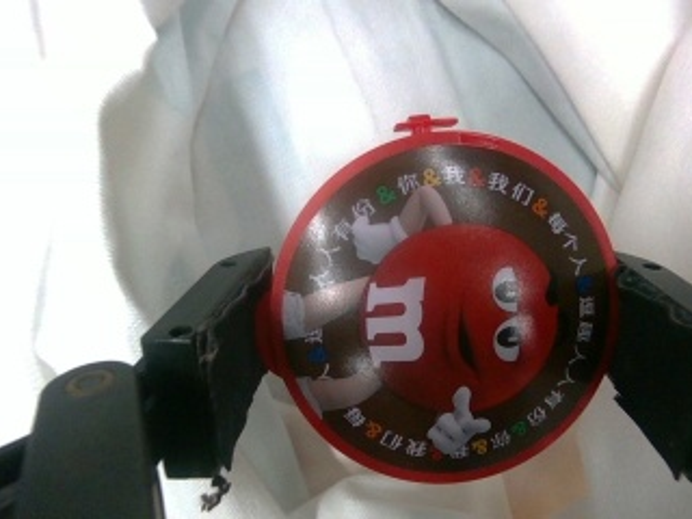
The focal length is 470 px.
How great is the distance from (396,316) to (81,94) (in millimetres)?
98

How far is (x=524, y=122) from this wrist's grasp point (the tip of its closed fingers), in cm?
10.9

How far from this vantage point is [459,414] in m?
0.088

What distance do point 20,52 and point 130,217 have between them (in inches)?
1.84

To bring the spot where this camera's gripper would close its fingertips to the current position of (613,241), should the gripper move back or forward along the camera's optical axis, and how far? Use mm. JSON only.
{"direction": "forward", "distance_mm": 47}

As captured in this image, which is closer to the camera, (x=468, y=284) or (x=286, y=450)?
(x=468, y=284)

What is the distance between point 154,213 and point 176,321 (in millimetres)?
70

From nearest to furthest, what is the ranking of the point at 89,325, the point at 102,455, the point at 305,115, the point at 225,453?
the point at 102,455 < the point at 225,453 < the point at 89,325 < the point at 305,115

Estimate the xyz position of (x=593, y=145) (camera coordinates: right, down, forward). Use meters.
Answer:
(0.095, -0.043, 0.172)

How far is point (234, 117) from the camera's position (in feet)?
0.594

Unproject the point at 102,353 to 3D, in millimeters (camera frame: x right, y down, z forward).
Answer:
(-55, 22, 112)

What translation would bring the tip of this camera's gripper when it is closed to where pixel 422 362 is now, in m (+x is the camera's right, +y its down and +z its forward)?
(-0.004, 0.013, -0.024)

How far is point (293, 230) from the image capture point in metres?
0.086

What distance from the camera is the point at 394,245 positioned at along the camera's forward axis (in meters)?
0.085

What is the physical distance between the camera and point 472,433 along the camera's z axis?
8.8 centimetres

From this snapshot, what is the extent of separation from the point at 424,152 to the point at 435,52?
11.9 cm

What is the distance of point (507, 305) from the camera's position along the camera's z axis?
0.282ft

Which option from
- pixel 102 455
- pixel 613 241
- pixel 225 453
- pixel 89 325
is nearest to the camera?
pixel 102 455

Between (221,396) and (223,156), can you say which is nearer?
(221,396)

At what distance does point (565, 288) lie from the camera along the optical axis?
0.086 meters

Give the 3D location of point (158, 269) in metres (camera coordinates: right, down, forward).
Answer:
(-0.051, 0.003, 0.133)

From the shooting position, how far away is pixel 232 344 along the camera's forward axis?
0.079 meters

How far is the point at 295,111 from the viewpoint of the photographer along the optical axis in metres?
0.182

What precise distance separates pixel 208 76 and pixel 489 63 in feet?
0.355

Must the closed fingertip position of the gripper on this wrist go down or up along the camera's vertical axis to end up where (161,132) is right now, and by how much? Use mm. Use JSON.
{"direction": "up", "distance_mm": 43}

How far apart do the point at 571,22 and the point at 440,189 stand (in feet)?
0.386
